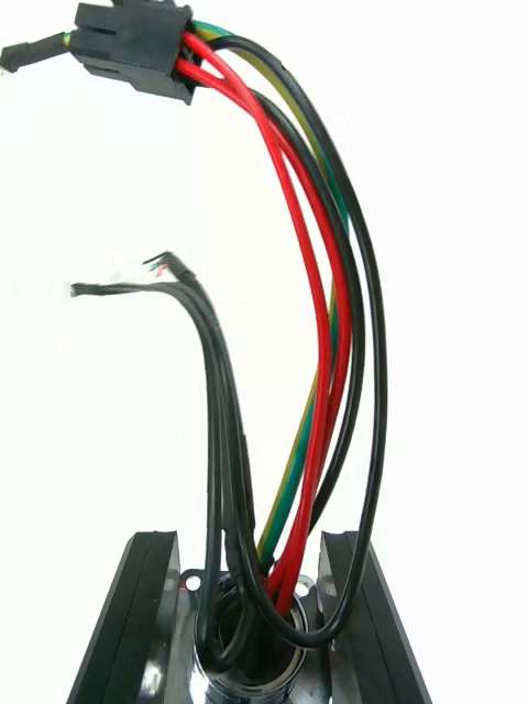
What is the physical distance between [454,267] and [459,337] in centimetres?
5.4

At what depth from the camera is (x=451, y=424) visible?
0.927 ft

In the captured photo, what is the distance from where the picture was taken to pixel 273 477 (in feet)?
0.89

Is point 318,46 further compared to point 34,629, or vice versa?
point 318,46

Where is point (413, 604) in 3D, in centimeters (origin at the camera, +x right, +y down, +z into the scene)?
(9.0, 15.0, 25.1)

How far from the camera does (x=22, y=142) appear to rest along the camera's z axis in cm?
34.0

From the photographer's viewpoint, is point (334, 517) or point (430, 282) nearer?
point (334, 517)

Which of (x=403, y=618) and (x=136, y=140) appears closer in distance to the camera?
(x=403, y=618)

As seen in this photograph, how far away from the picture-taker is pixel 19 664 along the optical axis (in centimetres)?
23.9

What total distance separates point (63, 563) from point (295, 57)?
0.41 m

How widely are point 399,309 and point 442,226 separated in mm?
79

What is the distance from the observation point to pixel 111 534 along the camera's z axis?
10.20 inches

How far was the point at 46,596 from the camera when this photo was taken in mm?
249

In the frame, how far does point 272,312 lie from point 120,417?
0.404 ft

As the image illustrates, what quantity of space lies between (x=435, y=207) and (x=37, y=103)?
33.1cm

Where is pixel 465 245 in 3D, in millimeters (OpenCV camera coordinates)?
(153, -78, 321)

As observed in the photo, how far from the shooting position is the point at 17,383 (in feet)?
0.94

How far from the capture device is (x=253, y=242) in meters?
0.32

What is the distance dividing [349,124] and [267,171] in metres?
0.08

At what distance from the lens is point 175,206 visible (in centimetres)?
32.5

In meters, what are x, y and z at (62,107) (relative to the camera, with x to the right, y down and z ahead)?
(-0.163, -0.200, 0.350)
